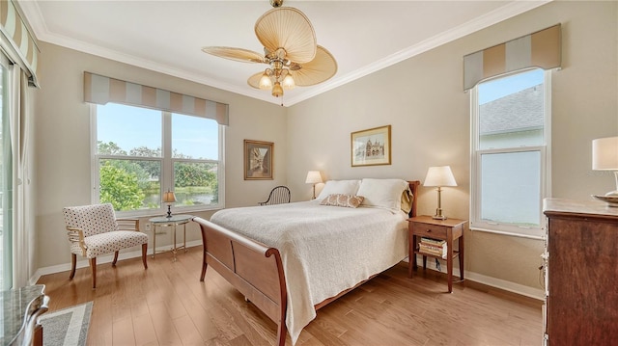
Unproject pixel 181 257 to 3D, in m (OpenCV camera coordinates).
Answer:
(-1.84, 1.22, 3.33)

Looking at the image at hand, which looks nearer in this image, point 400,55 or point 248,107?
point 400,55

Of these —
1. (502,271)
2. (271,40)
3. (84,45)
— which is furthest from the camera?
(84,45)

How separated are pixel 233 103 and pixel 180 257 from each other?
2797 mm

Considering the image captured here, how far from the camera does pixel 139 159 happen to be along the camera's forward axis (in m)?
3.46

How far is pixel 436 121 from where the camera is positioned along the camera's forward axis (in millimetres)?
2893

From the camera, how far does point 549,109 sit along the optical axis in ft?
7.13

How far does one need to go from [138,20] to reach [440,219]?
13.3 feet

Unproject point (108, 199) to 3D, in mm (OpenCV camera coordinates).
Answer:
(-2809, 379, 3242)

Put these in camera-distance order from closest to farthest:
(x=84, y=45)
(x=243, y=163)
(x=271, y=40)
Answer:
(x=271, y=40) → (x=84, y=45) → (x=243, y=163)

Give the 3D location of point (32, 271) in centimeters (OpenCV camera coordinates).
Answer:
(-306, 109, 256)

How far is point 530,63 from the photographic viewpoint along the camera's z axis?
2234mm

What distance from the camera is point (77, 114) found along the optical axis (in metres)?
2.99

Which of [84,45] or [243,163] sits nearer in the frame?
[84,45]

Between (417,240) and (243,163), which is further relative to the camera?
(243,163)

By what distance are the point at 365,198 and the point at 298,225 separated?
151 centimetres

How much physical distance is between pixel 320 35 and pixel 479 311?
326 cm

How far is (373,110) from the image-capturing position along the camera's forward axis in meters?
3.60

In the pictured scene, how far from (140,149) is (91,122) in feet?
2.07

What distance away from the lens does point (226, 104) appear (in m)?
4.28

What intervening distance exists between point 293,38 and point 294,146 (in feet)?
10.9

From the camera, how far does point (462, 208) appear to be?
2.70m

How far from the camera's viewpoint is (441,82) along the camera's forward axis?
9.39ft
